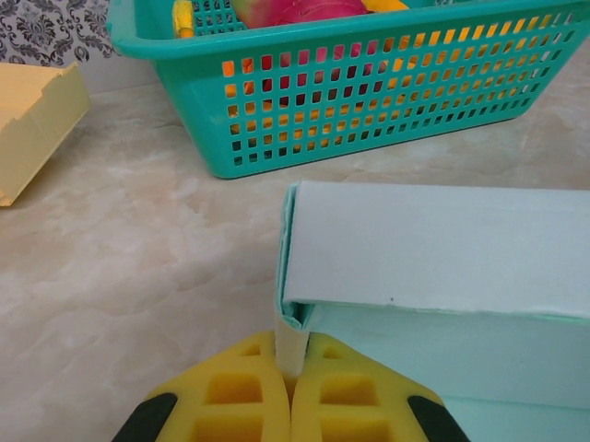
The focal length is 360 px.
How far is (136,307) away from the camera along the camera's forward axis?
0.186 metres

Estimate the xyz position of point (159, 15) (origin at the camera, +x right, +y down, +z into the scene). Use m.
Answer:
(-0.122, -0.198, 0.340)

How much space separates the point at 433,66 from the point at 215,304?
0.200m

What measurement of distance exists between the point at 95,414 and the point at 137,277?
72mm

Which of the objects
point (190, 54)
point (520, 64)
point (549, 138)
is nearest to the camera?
point (190, 54)

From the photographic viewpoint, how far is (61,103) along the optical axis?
0.814 ft

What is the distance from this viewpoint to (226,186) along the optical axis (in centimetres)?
26.0

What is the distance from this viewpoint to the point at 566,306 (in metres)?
0.062

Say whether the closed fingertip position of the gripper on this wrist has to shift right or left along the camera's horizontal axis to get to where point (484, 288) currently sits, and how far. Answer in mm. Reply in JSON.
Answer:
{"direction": "right", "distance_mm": 35}

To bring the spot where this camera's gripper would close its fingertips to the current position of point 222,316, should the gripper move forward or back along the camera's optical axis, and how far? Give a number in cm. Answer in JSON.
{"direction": "forward", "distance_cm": 8.7}

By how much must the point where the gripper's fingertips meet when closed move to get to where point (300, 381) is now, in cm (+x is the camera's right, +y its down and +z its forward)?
(0.1, -0.5, -2.6)

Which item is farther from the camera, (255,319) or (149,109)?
(149,109)

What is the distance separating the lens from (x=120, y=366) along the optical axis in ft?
0.532

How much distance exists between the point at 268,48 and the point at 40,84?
23.1 cm

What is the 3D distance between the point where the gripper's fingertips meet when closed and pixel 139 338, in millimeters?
109

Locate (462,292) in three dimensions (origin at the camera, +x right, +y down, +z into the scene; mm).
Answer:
(31, 12, 65)

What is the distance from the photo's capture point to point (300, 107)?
0.227m

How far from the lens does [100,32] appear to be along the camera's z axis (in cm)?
36.6

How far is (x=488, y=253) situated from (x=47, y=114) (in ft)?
0.893

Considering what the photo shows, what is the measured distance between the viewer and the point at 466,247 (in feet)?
0.241

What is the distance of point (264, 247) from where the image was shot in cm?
21.4

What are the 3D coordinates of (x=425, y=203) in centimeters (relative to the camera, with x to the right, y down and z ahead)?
(3.2, -0.5, 8.4)

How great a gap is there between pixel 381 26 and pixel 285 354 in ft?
0.597

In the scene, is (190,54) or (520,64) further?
(520,64)

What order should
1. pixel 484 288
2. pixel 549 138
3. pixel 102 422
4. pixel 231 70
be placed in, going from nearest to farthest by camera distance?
1. pixel 484 288
2. pixel 102 422
3. pixel 231 70
4. pixel 549 138

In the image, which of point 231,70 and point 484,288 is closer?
point 484,288

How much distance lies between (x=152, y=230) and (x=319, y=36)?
14.9 centimetres
